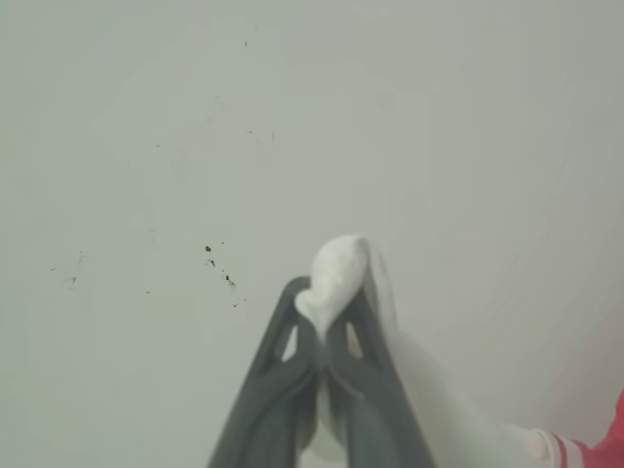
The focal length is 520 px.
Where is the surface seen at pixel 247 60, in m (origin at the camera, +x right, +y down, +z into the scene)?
(-0.050, -0.137, 0.416)

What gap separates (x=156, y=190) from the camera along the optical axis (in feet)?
1.349

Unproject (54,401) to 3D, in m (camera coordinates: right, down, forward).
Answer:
(-0.194, 0.127, 0.393)

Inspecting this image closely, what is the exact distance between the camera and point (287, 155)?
419 millimetres

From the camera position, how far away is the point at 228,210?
0.418 meters

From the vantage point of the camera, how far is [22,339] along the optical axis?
0.393 metres

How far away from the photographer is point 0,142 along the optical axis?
39.8cm

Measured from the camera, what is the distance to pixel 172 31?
41.1cm

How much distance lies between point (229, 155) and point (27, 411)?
244 millimetres

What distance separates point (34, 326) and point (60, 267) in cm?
4.8

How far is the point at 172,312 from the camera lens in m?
0.416

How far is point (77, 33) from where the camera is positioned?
1.326 feet

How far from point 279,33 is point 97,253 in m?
0.223

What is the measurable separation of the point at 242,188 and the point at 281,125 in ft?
0.195

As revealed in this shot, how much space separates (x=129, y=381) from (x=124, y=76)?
9.35 inches

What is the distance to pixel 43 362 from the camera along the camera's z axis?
0.395 metres

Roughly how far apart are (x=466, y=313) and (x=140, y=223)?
0.937 feet

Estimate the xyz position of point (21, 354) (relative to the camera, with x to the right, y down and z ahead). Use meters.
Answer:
(-0.217, 0.091, 0.392)
